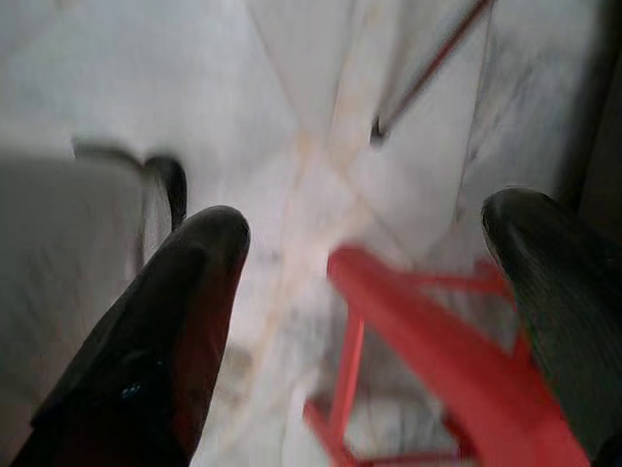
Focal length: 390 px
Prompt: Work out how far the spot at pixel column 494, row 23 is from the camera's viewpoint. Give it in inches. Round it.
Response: around 26 in

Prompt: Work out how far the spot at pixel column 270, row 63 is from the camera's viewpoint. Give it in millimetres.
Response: around 566 mm

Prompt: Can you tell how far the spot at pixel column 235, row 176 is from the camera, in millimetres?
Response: around 587 mm

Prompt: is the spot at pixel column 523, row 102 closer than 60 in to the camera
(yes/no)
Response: yes

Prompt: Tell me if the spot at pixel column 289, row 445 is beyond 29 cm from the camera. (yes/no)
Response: yes

